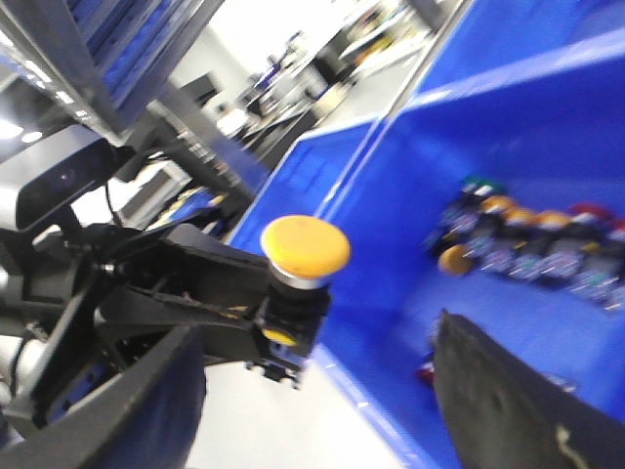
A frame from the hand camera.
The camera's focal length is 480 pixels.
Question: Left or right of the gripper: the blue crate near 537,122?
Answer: Right!

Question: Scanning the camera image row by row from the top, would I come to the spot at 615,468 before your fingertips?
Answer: No.

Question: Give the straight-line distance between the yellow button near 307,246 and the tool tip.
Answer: Roughly 8.9 centimeters.

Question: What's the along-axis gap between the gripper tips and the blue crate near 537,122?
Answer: 38.7 centimeters ahead.

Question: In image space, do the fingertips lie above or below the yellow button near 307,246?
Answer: In the photo, the fingertips are below the yellow button near 307,246.

